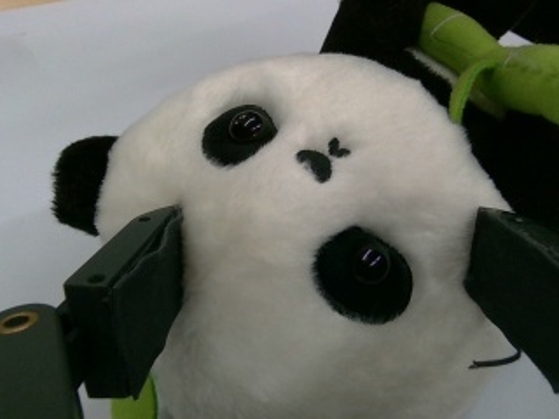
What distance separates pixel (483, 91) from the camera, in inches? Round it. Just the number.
4
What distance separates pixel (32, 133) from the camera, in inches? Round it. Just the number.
9
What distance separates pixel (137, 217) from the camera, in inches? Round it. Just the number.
3
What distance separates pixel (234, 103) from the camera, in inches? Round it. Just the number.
4
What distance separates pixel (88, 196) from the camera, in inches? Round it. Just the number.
5
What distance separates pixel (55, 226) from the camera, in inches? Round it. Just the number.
7
